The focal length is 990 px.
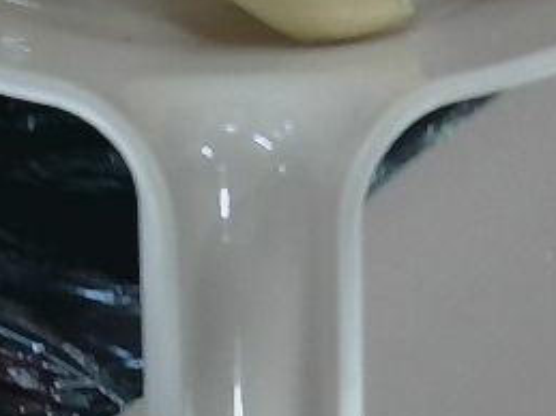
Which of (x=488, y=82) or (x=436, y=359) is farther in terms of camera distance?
(x=436, y=359)

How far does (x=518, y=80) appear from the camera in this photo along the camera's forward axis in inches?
5.76

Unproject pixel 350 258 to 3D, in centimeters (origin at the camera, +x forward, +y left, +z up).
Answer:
(14.1, -1.0, -0.7)

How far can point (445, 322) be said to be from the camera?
15.63 inches

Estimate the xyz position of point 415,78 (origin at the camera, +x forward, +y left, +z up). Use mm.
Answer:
(146, -19, 18)

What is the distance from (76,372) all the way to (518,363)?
20.1 centimetres

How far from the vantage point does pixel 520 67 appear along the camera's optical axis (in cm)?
14.6

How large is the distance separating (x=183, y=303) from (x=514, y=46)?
0.198ft

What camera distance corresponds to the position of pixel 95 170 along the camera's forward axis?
27.3 centimetres

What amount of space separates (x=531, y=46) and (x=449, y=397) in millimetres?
275

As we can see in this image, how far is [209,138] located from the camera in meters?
0.140

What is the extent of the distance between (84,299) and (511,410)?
0.686 ft

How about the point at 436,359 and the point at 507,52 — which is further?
the point at 436,359

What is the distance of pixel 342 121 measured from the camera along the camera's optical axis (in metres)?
0.142

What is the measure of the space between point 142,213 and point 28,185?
0.139 metres

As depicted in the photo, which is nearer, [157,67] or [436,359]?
[157,67]

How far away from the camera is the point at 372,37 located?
6.56 inches

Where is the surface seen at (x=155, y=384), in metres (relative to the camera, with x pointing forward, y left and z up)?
(0.139, 0.017, -0.025)

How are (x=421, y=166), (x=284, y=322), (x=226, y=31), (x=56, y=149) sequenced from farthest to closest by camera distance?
(x=421, y=166)
(x=56, y=149)
(x=226, y=31)
(x=284, y=322)

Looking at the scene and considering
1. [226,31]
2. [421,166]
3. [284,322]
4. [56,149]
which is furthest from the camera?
[421,166]

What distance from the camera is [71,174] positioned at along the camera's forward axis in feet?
0.892

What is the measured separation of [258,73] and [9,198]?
142 millimetres

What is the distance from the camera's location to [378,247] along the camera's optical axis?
1.267ft
